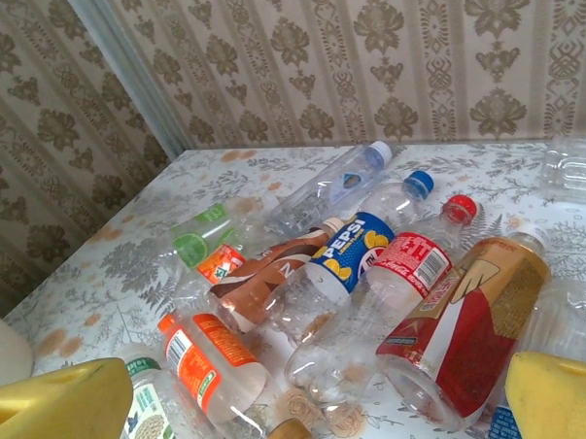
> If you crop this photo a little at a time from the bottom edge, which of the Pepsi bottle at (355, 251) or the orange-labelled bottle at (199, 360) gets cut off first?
The orange-labelled bottle
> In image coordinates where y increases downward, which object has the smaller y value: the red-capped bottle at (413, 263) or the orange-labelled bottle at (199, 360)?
The red-capped bottle
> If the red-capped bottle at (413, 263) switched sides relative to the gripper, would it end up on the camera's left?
Yes
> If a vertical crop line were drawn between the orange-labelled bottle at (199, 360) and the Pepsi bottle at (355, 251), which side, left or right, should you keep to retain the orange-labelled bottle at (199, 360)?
Left
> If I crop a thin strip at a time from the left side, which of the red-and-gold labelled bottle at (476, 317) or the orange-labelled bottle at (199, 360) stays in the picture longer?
The red-and-gold labelled bottle
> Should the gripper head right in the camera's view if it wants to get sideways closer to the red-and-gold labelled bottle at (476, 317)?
Yes
